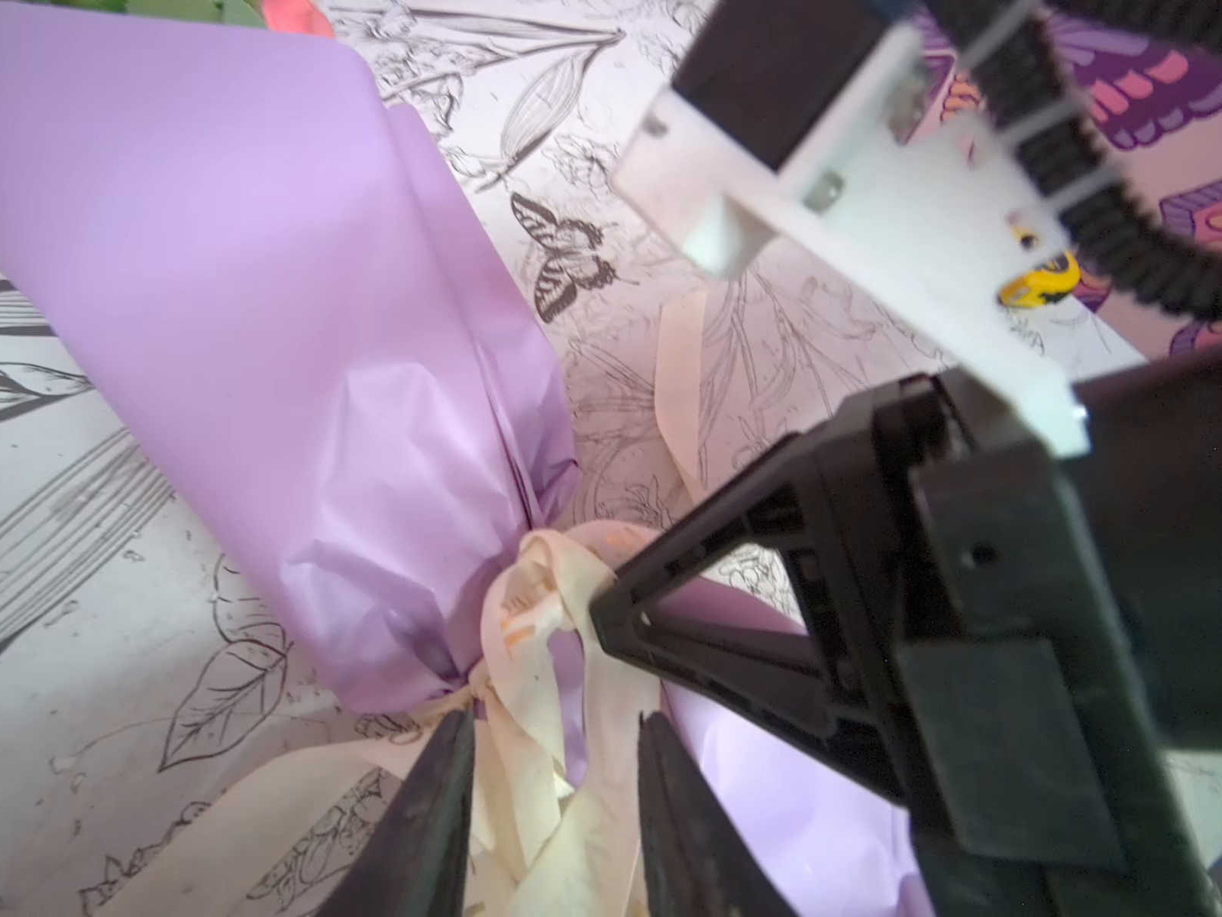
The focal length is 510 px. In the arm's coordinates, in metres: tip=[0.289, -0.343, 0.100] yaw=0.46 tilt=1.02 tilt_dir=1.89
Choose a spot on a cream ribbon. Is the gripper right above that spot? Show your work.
Cream ribbon: pixel (554, 838)
Where the gripper would land: (508, 756)
Gap right in the image ≈ 0.014 m
Gap up in the image ≈ -0.017 m
Image right, in the arm's axes = (cos(yaw), sin(yaw)) = (cos(0.46), sin(0.46)) = (0.896, 0.444)
Image up, in the arm's axes = (-sin(yaw), cos(yaw)) = (-0.444, 0.896)
Move = gap right × image right + gap up × image up = 0.014 × (0.896, 0.444) + (-0.017) × (-0.444, 0.896) = (0.020, -0.009) m
Goal = tip + move = (0.289, -0.343) + (0.020, -0.009) = (0.309, -0.352) m
Length of the move = √(0.020² + (-0.009)²) = 0.022 m
Lined up (within 0.02 m)? 0.022 ≥ 0.02, so no
